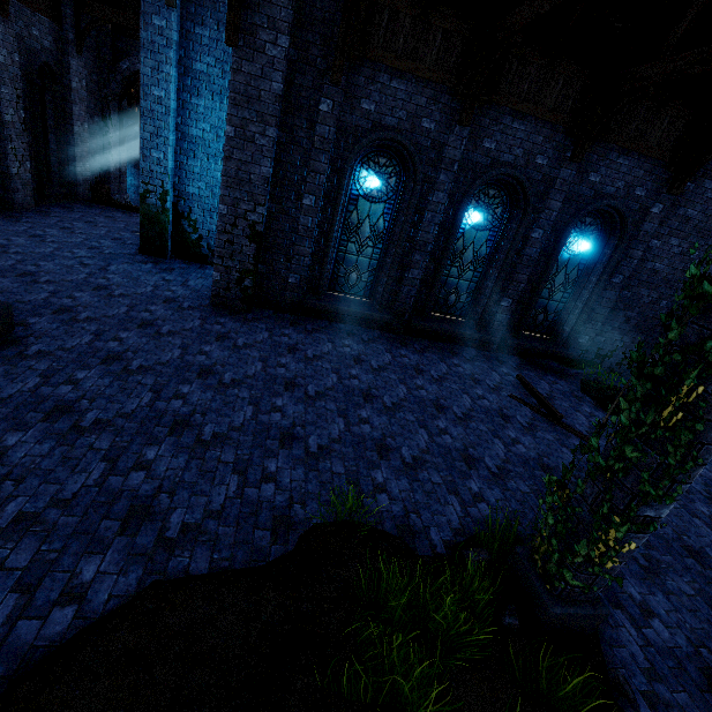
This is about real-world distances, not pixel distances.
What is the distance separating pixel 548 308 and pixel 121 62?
20.2 m

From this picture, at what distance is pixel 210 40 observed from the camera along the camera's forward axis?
9.47 meters

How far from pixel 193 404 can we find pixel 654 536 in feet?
23.8

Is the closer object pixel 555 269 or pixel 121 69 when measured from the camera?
pixel 555 269

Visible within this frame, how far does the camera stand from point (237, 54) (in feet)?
22.9

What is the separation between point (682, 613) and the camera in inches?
178

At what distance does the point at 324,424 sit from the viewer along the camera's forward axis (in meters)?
6.03

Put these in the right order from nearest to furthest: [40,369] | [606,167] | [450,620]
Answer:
[450,620] → [40,369] → [606,167]

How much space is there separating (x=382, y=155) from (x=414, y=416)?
6290 millimetres

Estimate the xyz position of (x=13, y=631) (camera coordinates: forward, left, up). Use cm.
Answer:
(278, 259, -208)

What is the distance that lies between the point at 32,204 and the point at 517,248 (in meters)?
16.1

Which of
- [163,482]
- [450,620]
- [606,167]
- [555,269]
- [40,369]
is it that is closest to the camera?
[450,620]

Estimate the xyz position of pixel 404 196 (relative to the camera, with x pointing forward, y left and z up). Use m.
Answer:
(9.08, -1.19, 3.92)

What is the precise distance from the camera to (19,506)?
3608mm

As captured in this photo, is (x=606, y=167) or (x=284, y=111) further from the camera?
(x=606, y=167)

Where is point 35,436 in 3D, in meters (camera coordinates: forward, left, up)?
(4.38, 3.84, -0.97)

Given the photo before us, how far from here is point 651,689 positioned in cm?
362

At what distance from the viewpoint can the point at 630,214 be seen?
391 inches

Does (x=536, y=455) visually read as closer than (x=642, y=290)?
Yes

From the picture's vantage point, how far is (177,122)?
1017 cm

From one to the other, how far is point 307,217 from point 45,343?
5.80 metres

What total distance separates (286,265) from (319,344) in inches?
91.4

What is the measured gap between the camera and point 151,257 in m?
11.3
